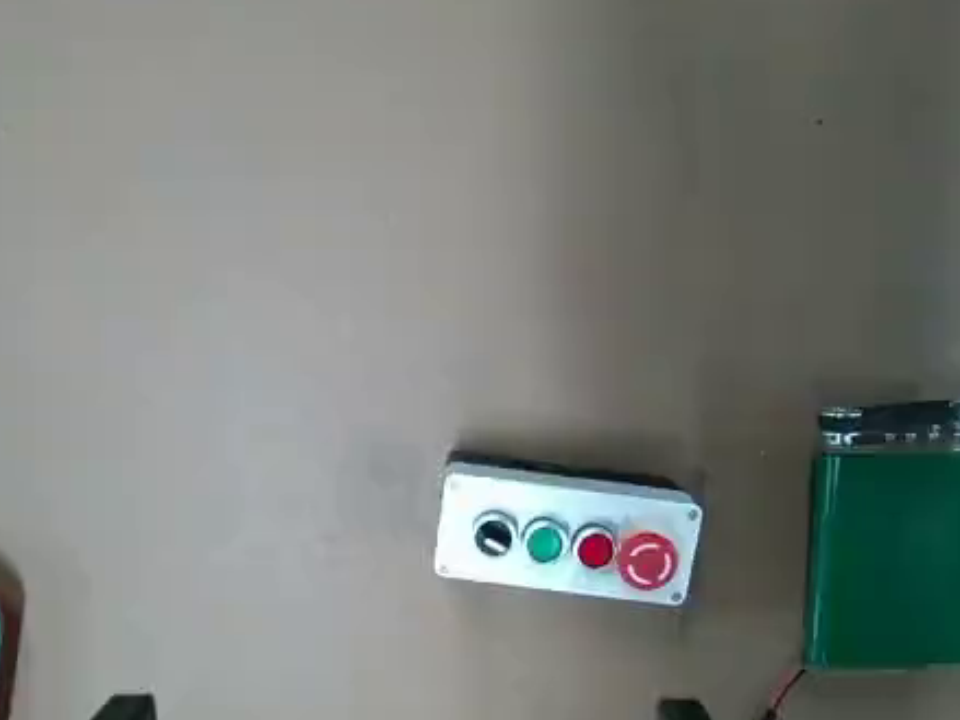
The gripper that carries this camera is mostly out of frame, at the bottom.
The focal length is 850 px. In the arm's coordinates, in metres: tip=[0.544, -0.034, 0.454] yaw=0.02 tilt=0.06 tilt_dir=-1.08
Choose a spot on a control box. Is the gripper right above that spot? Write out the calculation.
Control box: at (545, 528)
Spot straight below the gripper: (440, 393)
Offset right in the picture ≈ 0.068 m
Offset up in the picture ≈ -0.079 m
Picture right, in the arm's axes = (cos(yaw), sin(yaw)) = (cos(0.02), sin(0.02)) = (1.000, 0.020)
Picture up, in the arm's axes = (-sin(yaw), cos(yaw)) = (-0.020, 1.000)
Move = offset right * picture right + offset up * picture up = 0.068 * (1.000, 0.020) + (-0.079) * (-0.020, 1.000) = (0.070, -0.078) m
Target = tip + move = (0.544, -0.034) + (0.070, -0.078) = (0.614, -0.112) m
Length of the move = sqrt(0.070^2 + (-0.078)^2) = 0.105 m
Lined up (within 0.02 m)? 0.105 >= 0.02, so no
